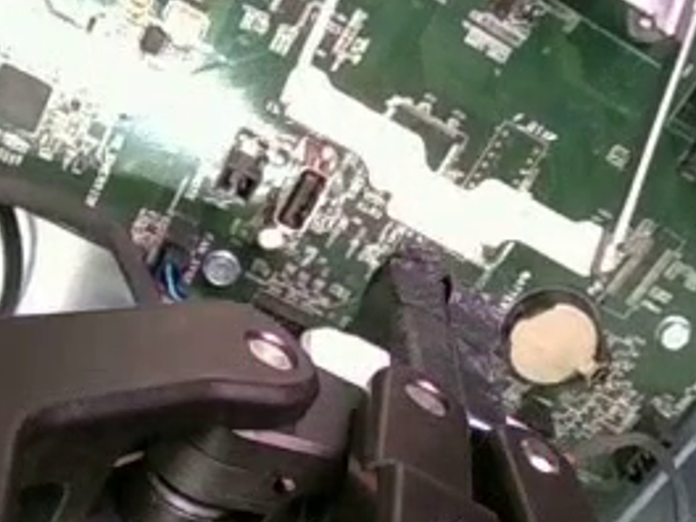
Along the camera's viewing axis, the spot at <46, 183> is 8.7 inches out.
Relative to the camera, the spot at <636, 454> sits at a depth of 9.5 inches.
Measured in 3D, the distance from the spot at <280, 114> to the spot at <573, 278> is 2.8 inches.
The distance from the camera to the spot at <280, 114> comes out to 8.5 inches.
